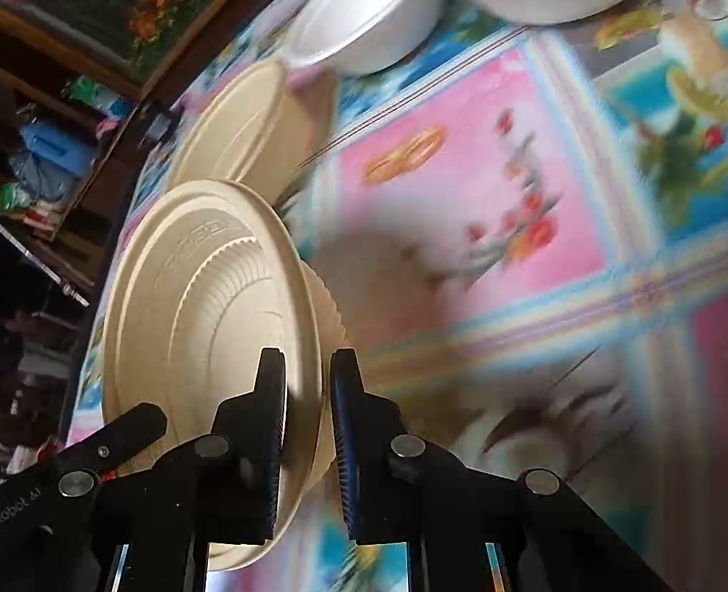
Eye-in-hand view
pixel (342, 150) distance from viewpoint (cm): 26
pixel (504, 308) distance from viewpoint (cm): 15
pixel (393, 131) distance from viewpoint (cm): 23
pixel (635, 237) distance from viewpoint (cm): 13
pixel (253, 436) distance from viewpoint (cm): 8
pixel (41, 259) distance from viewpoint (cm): 188
